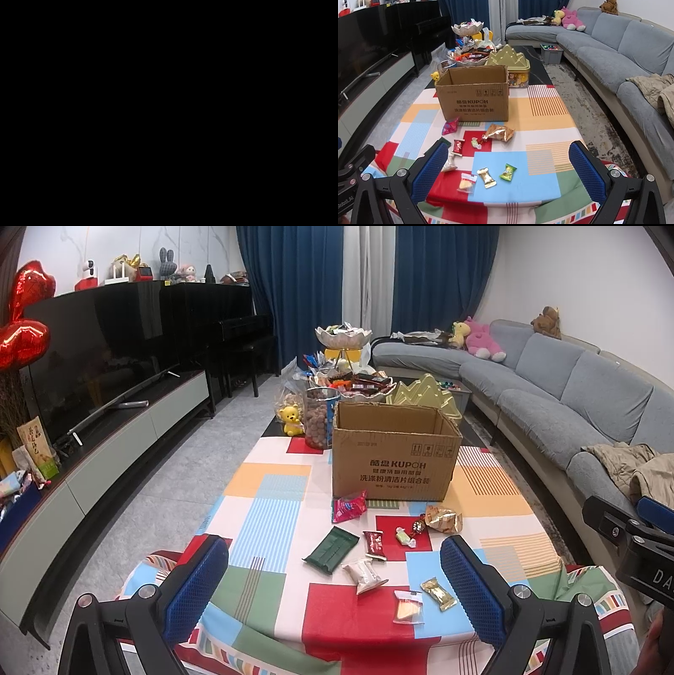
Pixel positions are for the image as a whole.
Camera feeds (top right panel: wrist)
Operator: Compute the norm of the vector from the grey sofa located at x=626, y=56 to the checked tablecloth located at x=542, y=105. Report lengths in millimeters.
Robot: 1342
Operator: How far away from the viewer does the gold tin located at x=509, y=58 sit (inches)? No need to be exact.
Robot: 25
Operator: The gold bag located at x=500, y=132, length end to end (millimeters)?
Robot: 81
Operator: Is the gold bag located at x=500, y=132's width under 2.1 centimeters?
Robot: no
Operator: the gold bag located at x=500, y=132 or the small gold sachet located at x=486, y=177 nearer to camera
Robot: small gold sachet
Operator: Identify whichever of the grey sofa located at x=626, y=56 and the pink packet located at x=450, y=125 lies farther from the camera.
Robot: grey sofa
